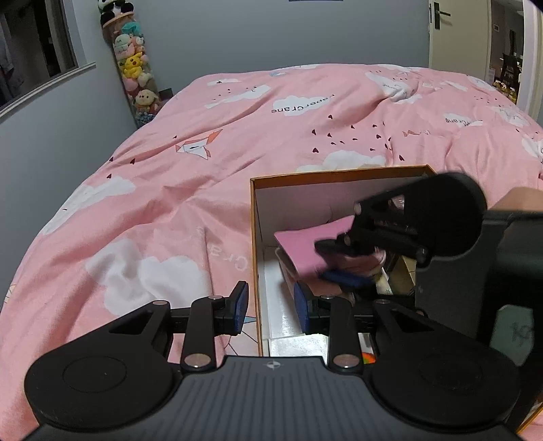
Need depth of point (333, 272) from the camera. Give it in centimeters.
It's roughly 20.3 cm from the lens.
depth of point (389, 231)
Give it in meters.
Depth: 0.144 m.
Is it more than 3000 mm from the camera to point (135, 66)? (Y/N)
N
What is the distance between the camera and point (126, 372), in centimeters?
It's about 4.9 cm away.
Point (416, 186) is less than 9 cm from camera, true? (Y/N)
N
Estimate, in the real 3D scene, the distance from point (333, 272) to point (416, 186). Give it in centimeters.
I get 10.7 cm.
